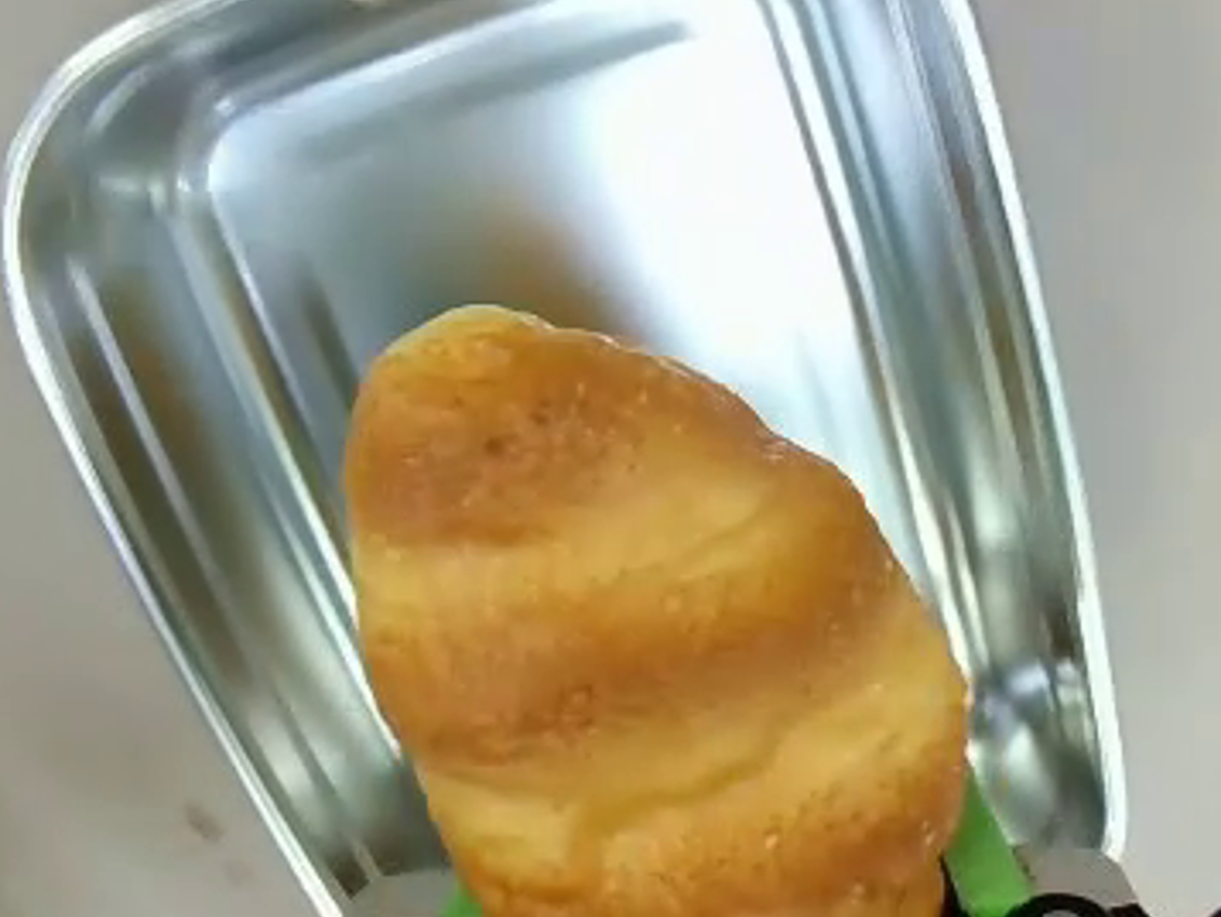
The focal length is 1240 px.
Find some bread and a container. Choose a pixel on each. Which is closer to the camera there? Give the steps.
Bread: pixel (668, 747), depth: about 9.7 cm
Container: pixel (579, 135), depth: about 19.6 cm
Compare the depths: 9.7 < 19.6
Closer: bread
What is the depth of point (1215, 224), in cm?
21.5
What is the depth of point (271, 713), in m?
0.18
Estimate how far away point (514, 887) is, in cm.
9.9
